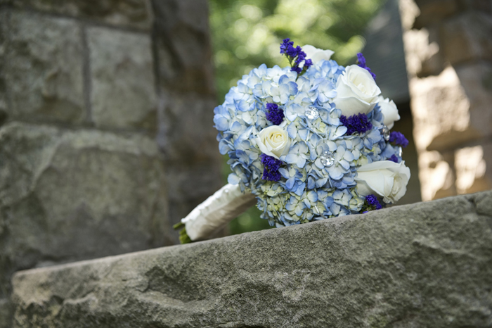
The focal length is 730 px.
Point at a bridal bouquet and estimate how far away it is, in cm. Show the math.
Location: (304, 144)
Opposite edges: (178, 224), (393, 104)
Size in pixels = sqrt((393 - 178)**2 + (224 - 104)**2) = 246 px
Real size ~ 29.6 cm
Depth = focal length * real size / size in pixels = 730 * 29.6 / 246 = 87.8 cm
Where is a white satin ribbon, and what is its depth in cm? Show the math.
Location: (217, 211)
Opposite edges: (186, 232), (249, 192)
Size in pixels = sqrt((249 - 186)**2 + (232 - 192)**2) = 75 px
Real size ~ 10.3 cm
Depth = focal length * real size / size in pixels = 730 * 10.3 / 75 = 100.3 cm
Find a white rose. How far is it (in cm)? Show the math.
Location: (383, 179)
Opposite edges: (355, 179), (408, 180)
Size in pixels = sqrt((408 - 355)**2 + (180 - 179)**2) = 53 px
Real size ~ 6.2 cm
Depth = focal length * real size / size in pixels = 730 * 6.2 / 53 = 85.4 cm
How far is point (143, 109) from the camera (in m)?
1.301
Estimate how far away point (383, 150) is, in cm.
91.1
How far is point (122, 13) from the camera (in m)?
1.301
